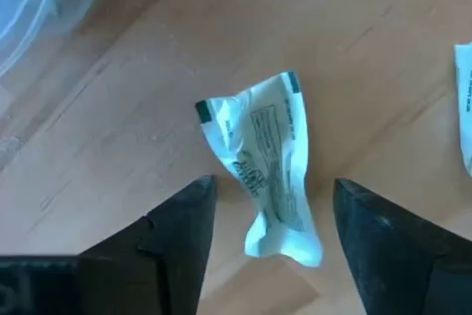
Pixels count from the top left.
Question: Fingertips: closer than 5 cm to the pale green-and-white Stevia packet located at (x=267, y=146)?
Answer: Yes

